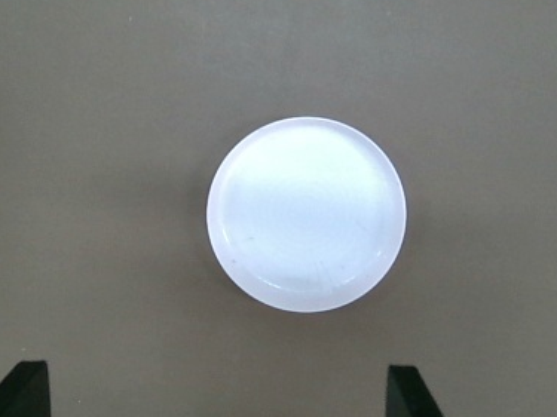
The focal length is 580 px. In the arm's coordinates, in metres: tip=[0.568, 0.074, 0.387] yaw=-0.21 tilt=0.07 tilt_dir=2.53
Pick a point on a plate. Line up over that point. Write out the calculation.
Plate: at (306, 211)
Where the gripper would land: (271, 196)
Offset right in the picture ~ 0.033 m
Offset up in the picture ~ -0.014 m
Picture right, in the arm's axes = (cos(yaw), sin(yaw)) = (cos(-0.21), sin(-0.21)) = (0.978, -0.208)
Picture up, in the arm's axes = (-sin(yaw), cos(yaw)) = (0.208, 0.978)
Move = offset right * picture right + offset up * picture up = 0.033 * (0.978, -0.208) + (-0.014) * (0.208, 0.978) = (0.029, -0.021) m
Goal = tip + move = (0.568, 0.074) + (0.029, -0.021) = (0.597, 0.053) m
Distance to move = sqrt(0.029**2 + (-0.021)**2) = 0.036 m
Lined up before moving (within 0.02 m)? 0.036 >= 0.02, so no
